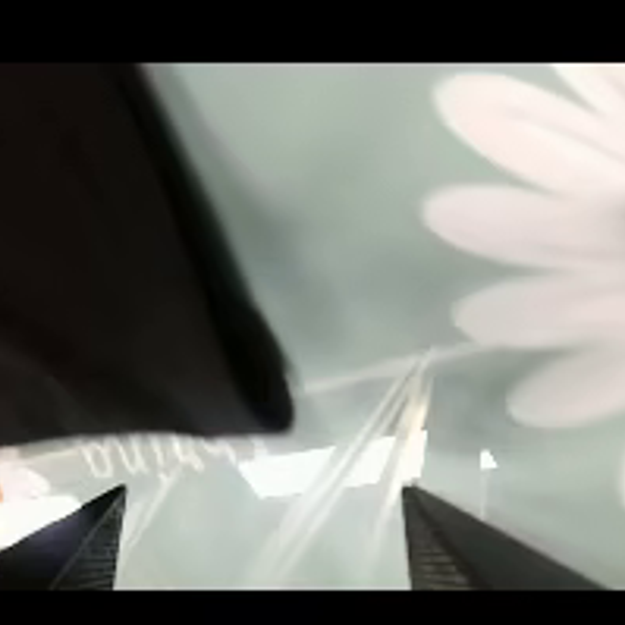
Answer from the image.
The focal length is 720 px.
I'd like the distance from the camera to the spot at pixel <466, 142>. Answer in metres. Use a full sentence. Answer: The spot at pixel <466, 142> appears at a camera distance of 0.138 m.
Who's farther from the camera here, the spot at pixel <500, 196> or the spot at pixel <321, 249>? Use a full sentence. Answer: Out of the spot at pixel <500, 196> and the spot at pixel <321, 249>, the one further from the camera is the spot at pixel <321, 249>.
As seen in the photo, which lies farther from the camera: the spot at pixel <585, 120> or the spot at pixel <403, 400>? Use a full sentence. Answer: Seen from the camera, of the spot at pixel <585, 120> and the spot at pixel <403, 400> the further one is the spot at pixel <403, 400>.
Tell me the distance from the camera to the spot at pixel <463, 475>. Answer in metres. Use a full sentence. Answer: The spot at pixel <463, 475> has a depth from the camera of 0.184 m.
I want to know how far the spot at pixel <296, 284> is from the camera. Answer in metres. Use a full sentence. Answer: Measured from the camera, the spot at pixel <296, 284> is 0.175 m away.
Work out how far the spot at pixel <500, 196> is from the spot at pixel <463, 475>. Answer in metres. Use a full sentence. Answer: Taking depth into account, the spot at pixel <500, 196> and the spot at pixel <463, 475> are 0.077 m apart.
